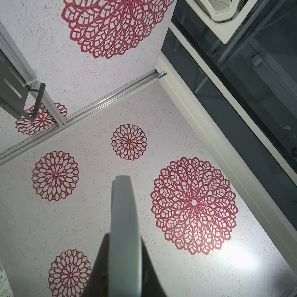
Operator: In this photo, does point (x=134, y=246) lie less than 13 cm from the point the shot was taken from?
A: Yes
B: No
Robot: A
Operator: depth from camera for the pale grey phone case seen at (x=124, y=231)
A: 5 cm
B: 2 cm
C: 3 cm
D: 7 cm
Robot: D
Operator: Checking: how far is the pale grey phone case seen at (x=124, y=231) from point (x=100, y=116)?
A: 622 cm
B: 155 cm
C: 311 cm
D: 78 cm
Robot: D
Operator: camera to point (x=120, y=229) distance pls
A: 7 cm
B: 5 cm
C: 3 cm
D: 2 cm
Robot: A
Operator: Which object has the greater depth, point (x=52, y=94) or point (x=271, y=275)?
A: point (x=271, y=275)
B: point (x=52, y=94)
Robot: A
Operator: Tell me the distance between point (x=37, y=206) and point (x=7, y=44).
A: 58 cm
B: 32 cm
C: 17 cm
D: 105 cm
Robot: A
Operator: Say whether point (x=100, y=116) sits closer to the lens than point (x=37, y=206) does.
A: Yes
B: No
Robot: B
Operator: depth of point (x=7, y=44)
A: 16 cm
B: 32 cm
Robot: B
